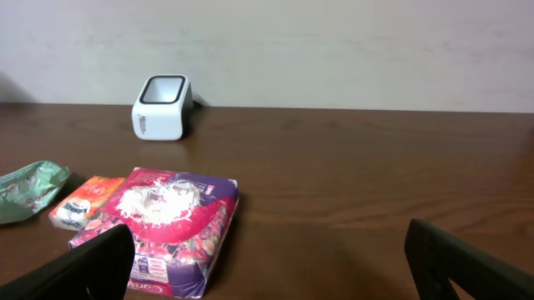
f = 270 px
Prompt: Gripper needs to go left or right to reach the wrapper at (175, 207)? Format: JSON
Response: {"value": "left"}

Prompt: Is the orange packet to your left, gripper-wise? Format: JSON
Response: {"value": true}

